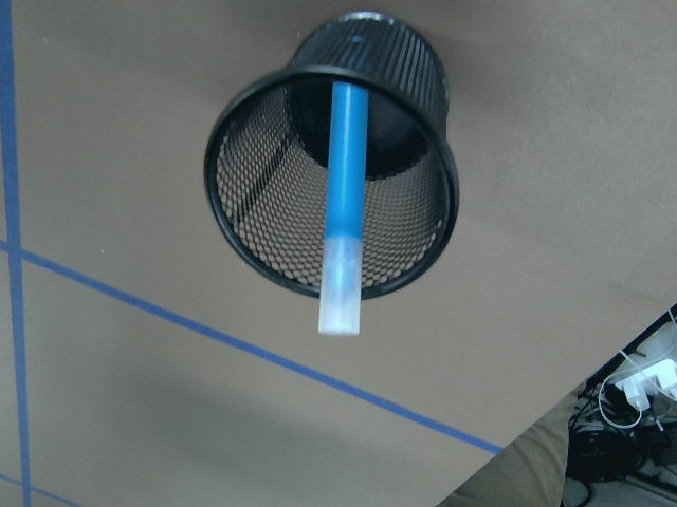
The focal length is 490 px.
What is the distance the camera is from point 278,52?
0.808 ft

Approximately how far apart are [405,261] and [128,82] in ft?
0.61

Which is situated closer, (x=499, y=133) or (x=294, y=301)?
(x=499, y=133)

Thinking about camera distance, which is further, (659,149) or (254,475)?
(254,475)

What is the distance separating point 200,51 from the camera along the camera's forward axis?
25.2 centimetres

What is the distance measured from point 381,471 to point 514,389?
0.16 metres

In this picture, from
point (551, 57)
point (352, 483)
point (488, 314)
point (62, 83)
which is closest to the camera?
point (551, 57)

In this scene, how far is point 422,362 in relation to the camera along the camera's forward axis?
0.36m

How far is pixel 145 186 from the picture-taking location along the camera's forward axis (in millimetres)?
308

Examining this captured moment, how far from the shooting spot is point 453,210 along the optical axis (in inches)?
6.71

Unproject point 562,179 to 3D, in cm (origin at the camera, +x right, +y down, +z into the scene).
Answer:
(12.0, -3.9, 26.1)

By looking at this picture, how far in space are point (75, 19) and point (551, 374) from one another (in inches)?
14.45

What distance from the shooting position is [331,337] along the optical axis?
360 millimetres

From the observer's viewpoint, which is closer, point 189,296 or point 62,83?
point 62,83

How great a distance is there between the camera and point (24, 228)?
1.135 ft

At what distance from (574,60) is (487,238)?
0.10 meters

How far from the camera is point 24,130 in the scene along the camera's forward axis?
298 millimetres

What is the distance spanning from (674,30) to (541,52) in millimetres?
55

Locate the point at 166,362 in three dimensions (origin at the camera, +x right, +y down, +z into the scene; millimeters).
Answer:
(-144, 93, 409)

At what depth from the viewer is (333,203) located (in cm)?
18.9

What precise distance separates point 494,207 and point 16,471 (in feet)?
2.06

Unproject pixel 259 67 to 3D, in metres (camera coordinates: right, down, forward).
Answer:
(-0.041, -0.096, 0.252)

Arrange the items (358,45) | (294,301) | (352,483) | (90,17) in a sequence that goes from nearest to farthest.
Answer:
(358,45), (90,17), (294,301), (352,483)
